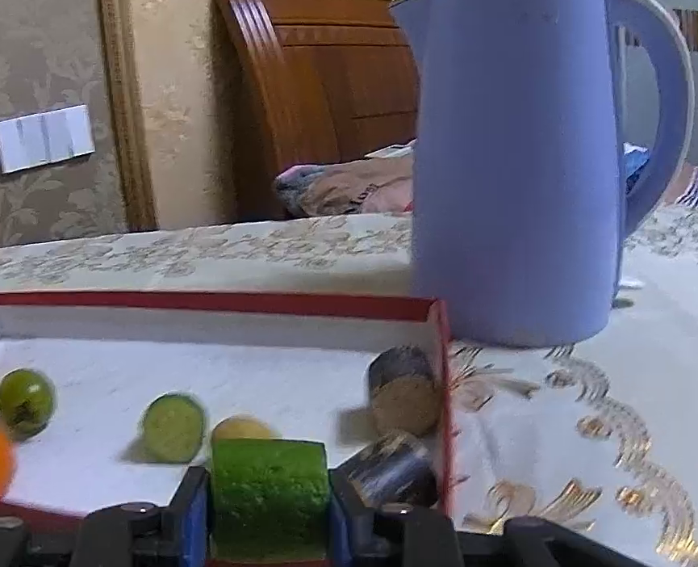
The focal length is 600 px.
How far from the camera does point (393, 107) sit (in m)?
1.480

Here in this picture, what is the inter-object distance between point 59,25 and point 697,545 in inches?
43.28

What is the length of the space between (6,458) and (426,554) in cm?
22.6

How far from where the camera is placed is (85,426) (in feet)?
0.948

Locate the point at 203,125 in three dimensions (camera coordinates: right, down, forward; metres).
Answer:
(-0.296, -0.335, 1.206)

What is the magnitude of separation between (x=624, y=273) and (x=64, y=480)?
1.467ft

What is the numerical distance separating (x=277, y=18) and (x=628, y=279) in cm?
103.6

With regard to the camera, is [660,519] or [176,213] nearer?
[660,519]

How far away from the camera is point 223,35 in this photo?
120.3 cm

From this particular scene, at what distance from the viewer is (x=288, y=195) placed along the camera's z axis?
1.164 meters

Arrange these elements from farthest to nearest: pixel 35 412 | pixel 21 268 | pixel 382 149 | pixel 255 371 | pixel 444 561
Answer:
1. pixel 382 149
2. pixel 21 268
3. pixel 255 371
4. pixel 35 412
5. pixel 444 561

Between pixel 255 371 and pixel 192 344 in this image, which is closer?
pixel 255 371

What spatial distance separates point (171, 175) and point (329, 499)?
113.6 centimetres

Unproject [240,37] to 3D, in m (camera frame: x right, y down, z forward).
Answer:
(-0.208, -0.508, 1.149)

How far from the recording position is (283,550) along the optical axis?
122 millimetres

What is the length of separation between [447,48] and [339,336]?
0.188 m

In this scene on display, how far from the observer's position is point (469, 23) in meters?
0.331

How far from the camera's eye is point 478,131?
350 millimetres

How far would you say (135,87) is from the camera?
1.023 m

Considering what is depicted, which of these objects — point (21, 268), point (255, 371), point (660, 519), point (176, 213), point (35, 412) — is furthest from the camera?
point (176, 213)

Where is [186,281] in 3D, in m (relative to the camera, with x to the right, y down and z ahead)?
(-0.133, -0.003, 0.481)

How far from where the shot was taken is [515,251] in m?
0.357

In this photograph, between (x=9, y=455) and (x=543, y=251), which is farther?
(x=543, y=251)
